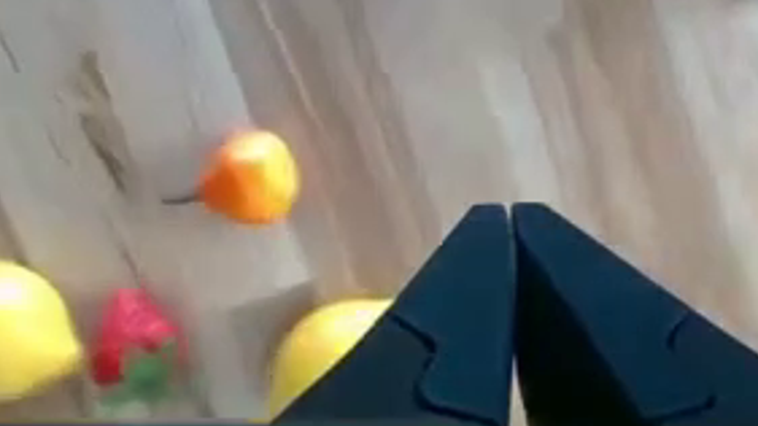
Does the red strawberry at (136, 351) fit in 1 centimetre of space side to side? no
